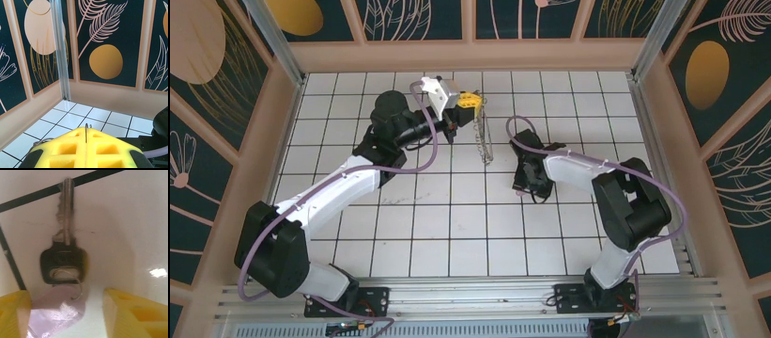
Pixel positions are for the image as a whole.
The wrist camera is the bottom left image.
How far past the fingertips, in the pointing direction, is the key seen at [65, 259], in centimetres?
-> 0.7 cm
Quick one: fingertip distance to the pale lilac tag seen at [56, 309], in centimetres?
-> 1.0 cm
